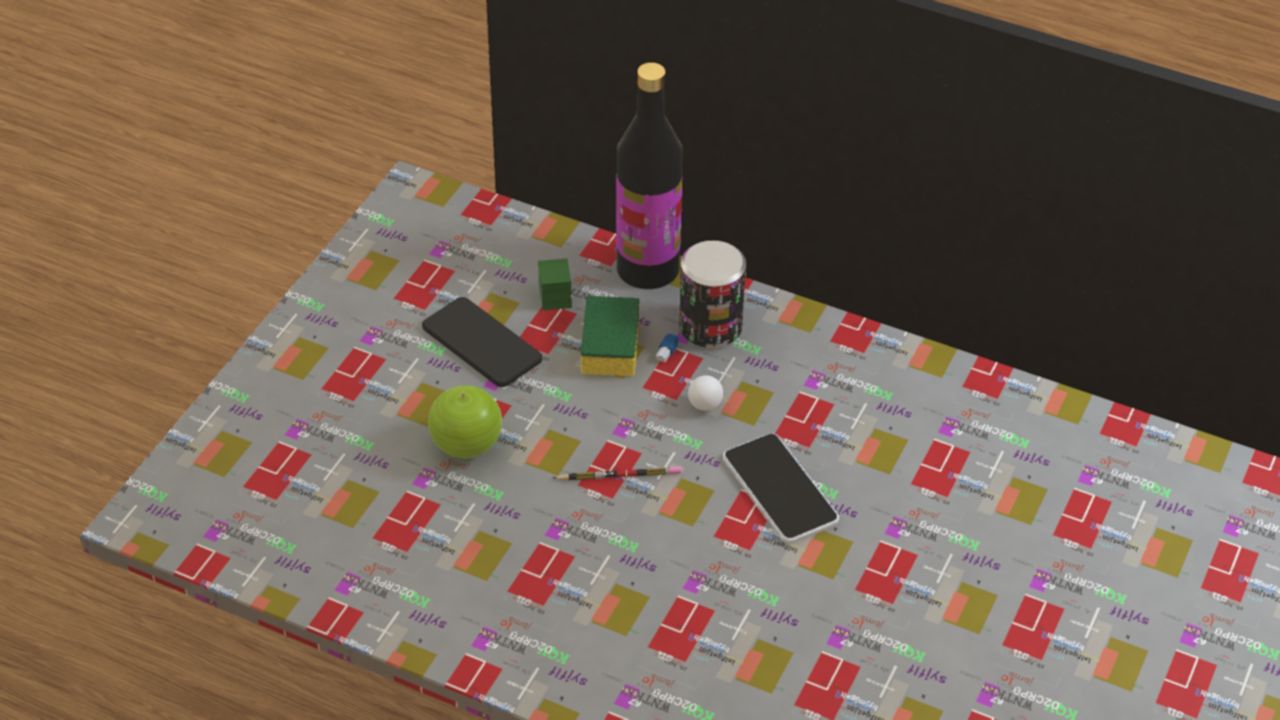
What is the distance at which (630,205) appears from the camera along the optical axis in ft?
8.568

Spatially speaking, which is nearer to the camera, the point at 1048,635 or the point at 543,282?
the point at 1048,635

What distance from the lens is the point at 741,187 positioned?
298.8cm

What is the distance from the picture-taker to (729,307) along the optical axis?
258.5 cm

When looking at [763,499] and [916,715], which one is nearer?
[916,715]

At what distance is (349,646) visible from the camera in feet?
7.649

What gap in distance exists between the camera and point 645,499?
2.472 m

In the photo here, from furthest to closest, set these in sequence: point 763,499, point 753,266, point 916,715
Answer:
1. point 753,266
2. point 763,499
3. point 916,715

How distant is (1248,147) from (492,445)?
92.6cm

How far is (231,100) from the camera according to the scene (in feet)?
13.560

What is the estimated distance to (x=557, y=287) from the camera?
8.691 feet

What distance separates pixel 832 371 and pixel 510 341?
374 mm

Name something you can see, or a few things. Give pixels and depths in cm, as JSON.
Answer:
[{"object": "bottle", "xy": [649, 190], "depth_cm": 258.6}, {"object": "ball", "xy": [705, 393], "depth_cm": 253.6}]

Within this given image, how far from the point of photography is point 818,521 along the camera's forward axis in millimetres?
2442

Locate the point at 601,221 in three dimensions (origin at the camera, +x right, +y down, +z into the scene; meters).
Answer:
(-0.054, -0.193, 3.154)

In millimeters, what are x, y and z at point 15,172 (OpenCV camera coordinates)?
(-1102, -331, 3990)

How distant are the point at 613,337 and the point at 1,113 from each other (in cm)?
193.0

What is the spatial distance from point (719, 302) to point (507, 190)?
2.318ft
